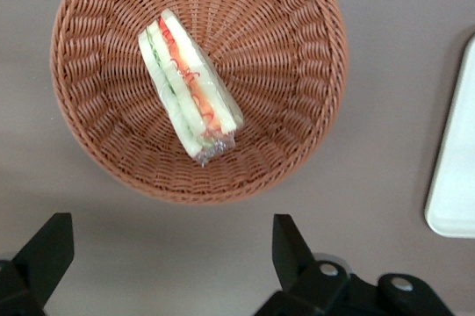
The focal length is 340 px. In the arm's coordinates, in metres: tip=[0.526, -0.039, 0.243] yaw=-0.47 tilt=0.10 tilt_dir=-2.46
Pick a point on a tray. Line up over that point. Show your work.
Tray: pixel (457, 167)
Spot straight below the gripper: (191, 135)
Error right in the picture ~ 0.317 m
Error up in the picture ~ -0.083 m
Picture right, in the arm's axes = (cos(yaw), sin(yaw)) = (cos(-0.47), sin(-0.47)) = (0.892, -0.453)
Picture up, in the arm's axes = (-sin(yaw), cos(yaw)) = (0.453, 0.892)
Move = error right * picture right + error up * picture up = 0.317 * (0.892, -0.453) + (-0.083) * (0.453, 0.892) = (0.245, -0.218) m
Target = tip + move = (0.526, -0.039) + (0.245, -0.218) = (0.771, -0.257) m
Distance to move = sqrt(0.245**2 + (-0.218)**2) = 0.328 m
Already lined up (within 0.02 m)? 0.328 >= 0.02, so no
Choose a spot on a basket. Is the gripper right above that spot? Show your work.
Basket: pixel (93, 0)
Spot straight below the gripper: (191, 135)
Error right in the picture ~ -0.100 m
Error up in the picture ~ 0.112 m
Picture right, in the arm's axes = (cos(yaw), sin(yaw)) = (cos(-0.47), sin(-0.47)) = (0.892, -0.453)
Picture up, in the arm's axes = (-sin(yaw), cos(yaw)) = (0.453, 0.892)
Move = error right * picture right + error up * picture up = -0.100 * (0.892, -0.453) + 0.112 * (0.453, 0.892) = (-0.038, 0.145) m
Target = tip + move = (0.526, -0.039) + (-0.038, 0.145) = (0.488, 0.106) m
Distance to move = sqrt((-0.038)**2 + 0.145**2) = 0.150 m
Lined up (within 0.02 m)? 0.150 >= 0.02, so no
